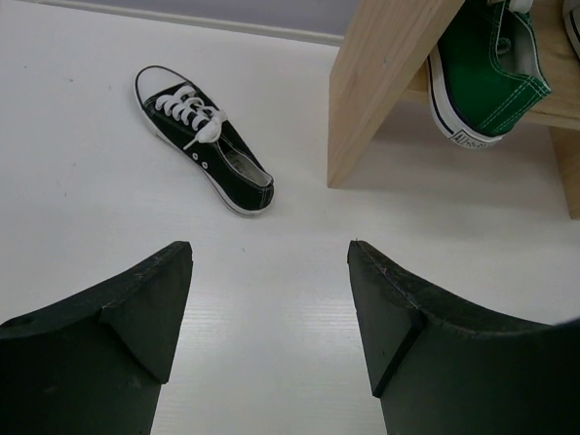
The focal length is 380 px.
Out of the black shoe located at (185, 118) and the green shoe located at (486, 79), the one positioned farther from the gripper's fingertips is the black shoe.
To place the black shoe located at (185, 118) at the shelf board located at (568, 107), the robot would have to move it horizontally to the right in the image.
